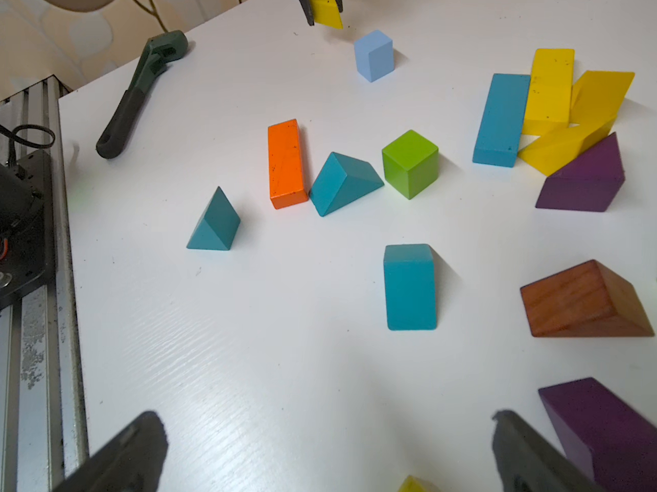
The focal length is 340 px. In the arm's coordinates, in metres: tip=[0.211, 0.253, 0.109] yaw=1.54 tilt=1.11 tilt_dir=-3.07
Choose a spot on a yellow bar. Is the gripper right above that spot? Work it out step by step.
Yellow bar: pixel (547, 104)
Going straight down, the gripper lands at: (365, 470)
Error right in the picture ≈ 0.160 m
Error up in the picture ≈ 0.224 m
Picture right, in the arm's axes = (cos(yaw), sin(yaw)) = (cos(1.54), sin(1.54)) = (0.031, 1.000)
Picture up, in the arm's axes = (-sin(yaw), cos(yaw)) = (-1.000, 0.031)
Move = error right × picture right + error up × picture up = 0.160 × (0.031, 1.000) + 0.224 × (-1.000, 0.031) = (-0.219, 0.167) m
Goal = tip + move = (0.211, 0.253) + (-0.219, 0.167) = (-0.008, 0.420) m
Length of the move = √((-0.219)² + 0.167²) = 0.275 m
Lined up (within 0.02 m)? 0.275 ≥ 0.02, so no
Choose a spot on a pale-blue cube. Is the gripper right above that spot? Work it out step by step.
Pale-blue cube: pixel (374, 47)
Going straight down, the gripper lands at: (365, 470)
Error right in the picture ≈ 0.035 m
Error up in the picture ≈ 0.328 m
Picture right, in the arm's axes = (cos(yaw), sin(yaw)) = (cos(1.54), sin(1.54)) = (0.031, 1.000)
Picture up, in the arm's axes = (-sin(yaw), cos(yaw)) = (-1.000, 0.031)
Move = error right × picture right + error up × picture up = 0.035 × (0.031, 1.000) + 0.328 × (-1.000, 0.031) = (-0.327, 0.045) m
Goal = tip + move = (0.211, 0.253) + (-0.327, 0.045) = (-0.116, 0.298) m
Length of the move = √((-0.327)² + 0.045²) = 0.330 m
Lined up (within 0.02 m)? 0.330 ≥ 0.02, so no
